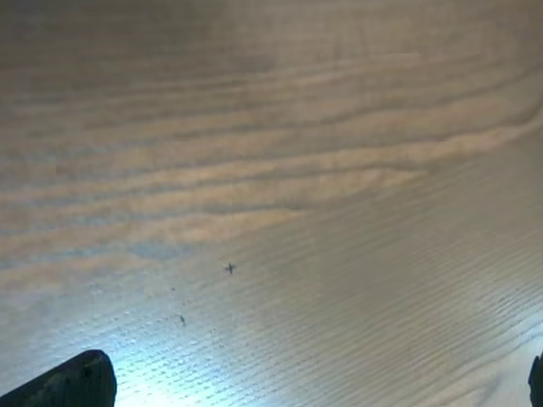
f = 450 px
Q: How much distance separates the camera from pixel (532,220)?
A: It's roughly 367 millimetres from the lens.
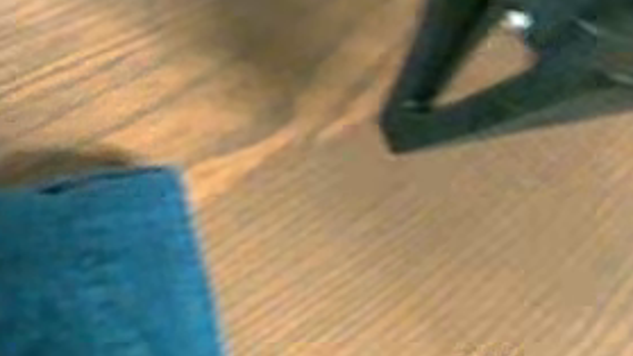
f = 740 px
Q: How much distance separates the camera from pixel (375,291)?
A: It's roughly 321 millimetres from the lens.
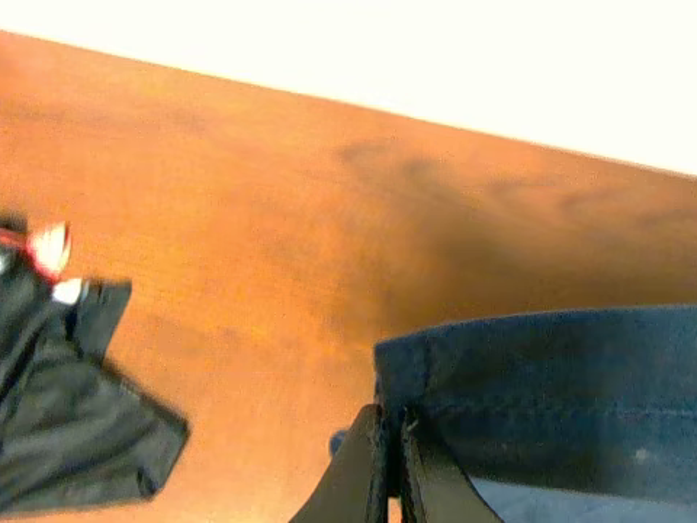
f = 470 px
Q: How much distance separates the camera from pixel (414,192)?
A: It's roughly 583 millimetres from the lens.
